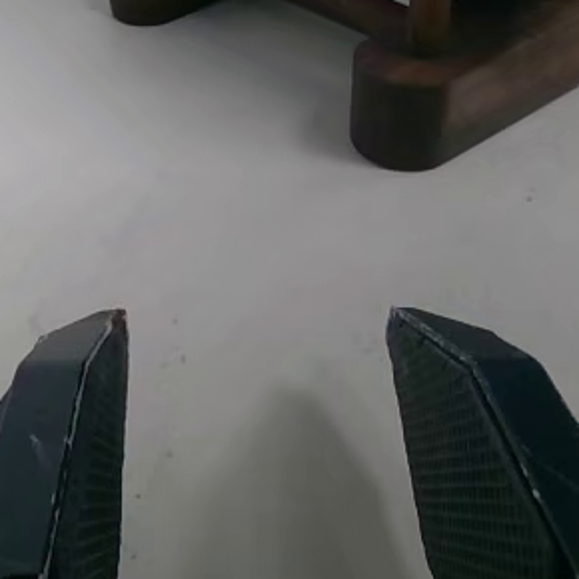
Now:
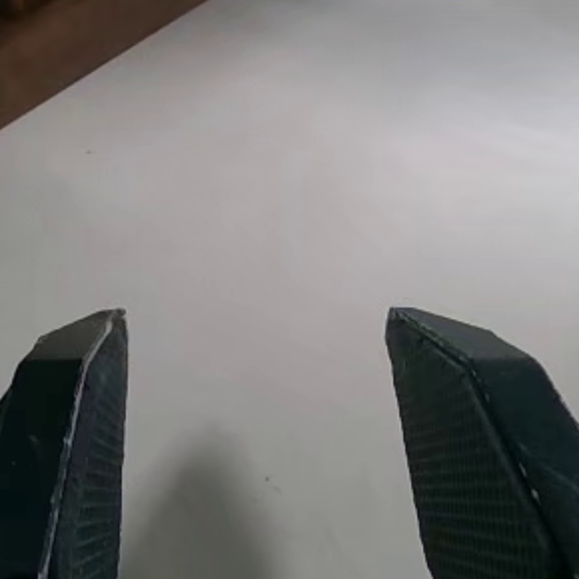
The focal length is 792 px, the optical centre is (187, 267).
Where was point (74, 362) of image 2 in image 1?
on the gripper
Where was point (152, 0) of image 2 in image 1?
out of view
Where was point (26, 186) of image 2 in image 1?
out of view
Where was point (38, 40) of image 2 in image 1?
out of view
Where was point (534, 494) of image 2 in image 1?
on the gripper
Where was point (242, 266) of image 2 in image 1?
out of view
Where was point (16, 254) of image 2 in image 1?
out of view
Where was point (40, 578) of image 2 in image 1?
on the gripper
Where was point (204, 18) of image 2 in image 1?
out of view
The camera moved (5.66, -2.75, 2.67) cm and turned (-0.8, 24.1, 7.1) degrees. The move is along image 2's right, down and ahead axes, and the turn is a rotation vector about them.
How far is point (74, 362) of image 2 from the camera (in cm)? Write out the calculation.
Same point in image 1: it moves with the camera, so can't triangulate
Estimated depth ≈ 8.5 cm
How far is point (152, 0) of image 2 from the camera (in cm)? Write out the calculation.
Same point in image 1: out of view, so can't triangulate
Estimated depth ≈ 21.9 cm
